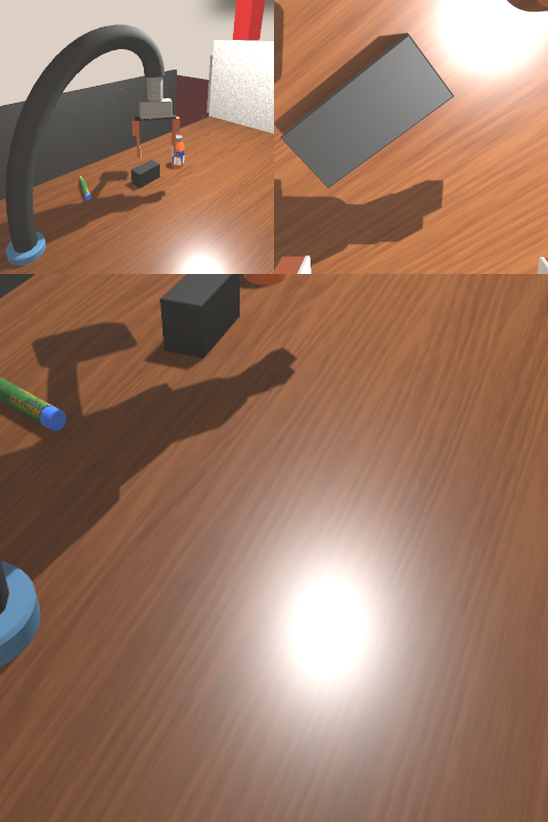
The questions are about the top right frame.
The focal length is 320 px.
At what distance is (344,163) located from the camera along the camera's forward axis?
191 millimetres

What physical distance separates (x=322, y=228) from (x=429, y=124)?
12.7 cm

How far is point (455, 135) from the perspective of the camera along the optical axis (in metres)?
0.245

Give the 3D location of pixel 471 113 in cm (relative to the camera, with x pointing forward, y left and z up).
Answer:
(24.0, -4.5, 1.8)

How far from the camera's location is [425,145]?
247 mm

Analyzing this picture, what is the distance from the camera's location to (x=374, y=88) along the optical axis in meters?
0.177

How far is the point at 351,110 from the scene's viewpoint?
0.594 feet

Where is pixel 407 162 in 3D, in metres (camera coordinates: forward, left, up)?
(0.251, 0.003, -0.020)

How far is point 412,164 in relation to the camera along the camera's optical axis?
0.827ft

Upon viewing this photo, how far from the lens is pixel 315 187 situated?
25.7 cm

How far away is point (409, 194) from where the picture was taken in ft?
0.855

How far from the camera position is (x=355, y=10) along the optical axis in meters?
0.215

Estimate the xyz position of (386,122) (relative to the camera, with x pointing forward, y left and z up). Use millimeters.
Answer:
(184, 14, 8)
